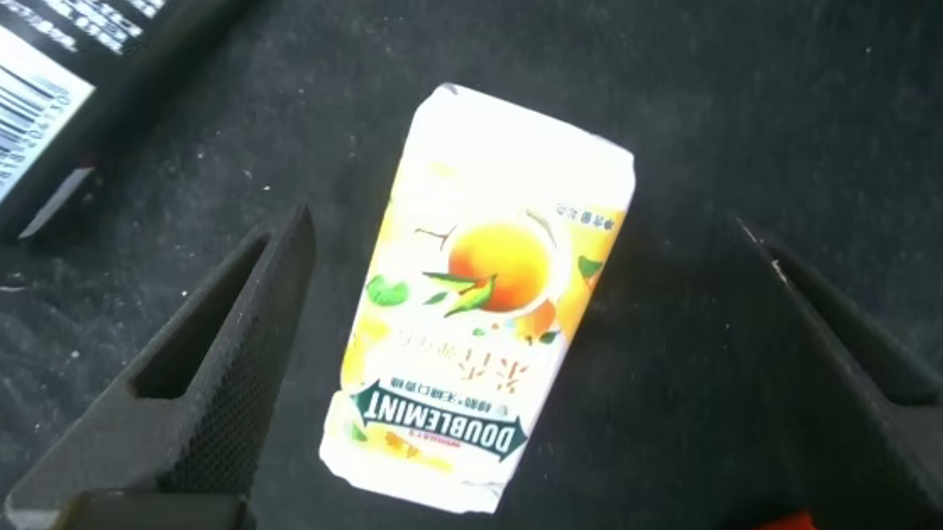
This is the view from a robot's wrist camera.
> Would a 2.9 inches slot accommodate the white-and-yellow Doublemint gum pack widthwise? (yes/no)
yes
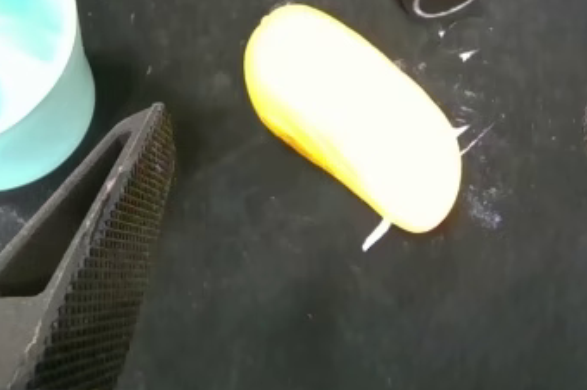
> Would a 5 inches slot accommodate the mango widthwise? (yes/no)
yes
